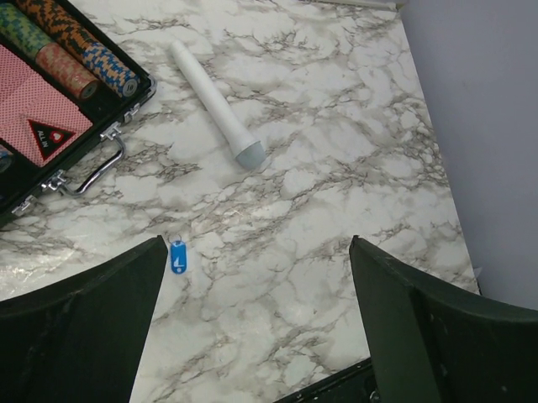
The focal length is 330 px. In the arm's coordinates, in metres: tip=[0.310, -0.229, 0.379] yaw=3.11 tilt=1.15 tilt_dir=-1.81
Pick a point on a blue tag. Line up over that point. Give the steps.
Blue tag: at (178, 248)
Spot straight below the gripper: (164, 273)
Offset right in the picture ~ 0.018 m
Offset up in the picture ~ 0.037 m
Picture right, in the arm's axes = (cos(yaw), sin(yaw)) = (cos(3.11), sin(3.11)) = (-1.000, 0.032)
Picture up, in the arm's axes = (-sin(yaw), cos(yaw)) = (-0.032, -1.000)
Move = offset right * picture right + offset up * picture up = 0.018 * (-1.000, 0.032) + 0.037 * (-0.032, -1.000) = (-0.019, -0.036) m
Target = tip + move = (0.310, -0.229) + (-0.019, -0.036) = (0.291, -0.265) m
Distance to move = sqrt((-0.019)**2 + (-0.036)**2) = 0.041 m
Lined up to begin with (within 0.02 m)? 0.041 >= 0.02, so no
